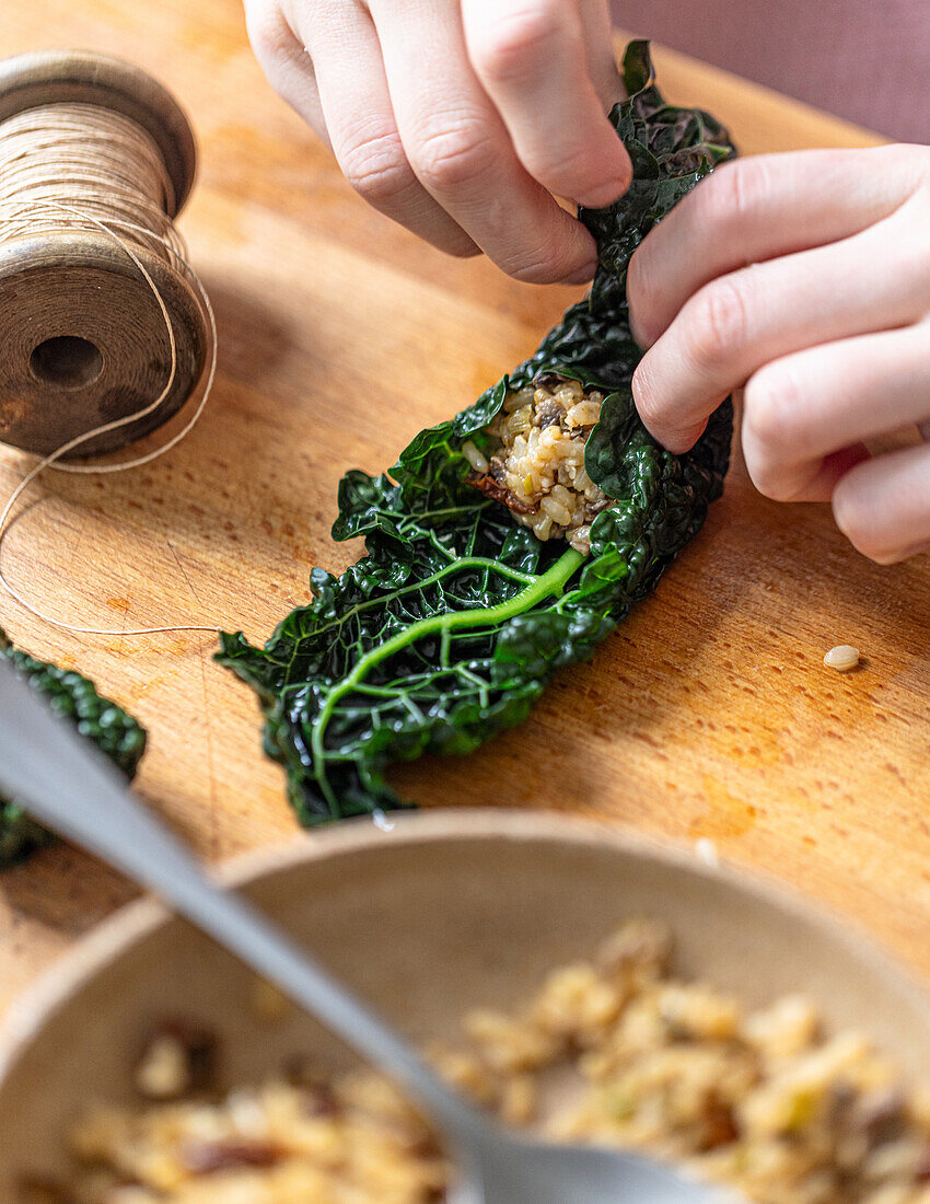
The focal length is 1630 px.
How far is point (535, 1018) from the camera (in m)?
0.261
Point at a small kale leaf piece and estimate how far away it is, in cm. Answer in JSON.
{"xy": [469, 554], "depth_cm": 32.3}
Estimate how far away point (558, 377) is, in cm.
32.5
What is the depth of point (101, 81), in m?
0.353
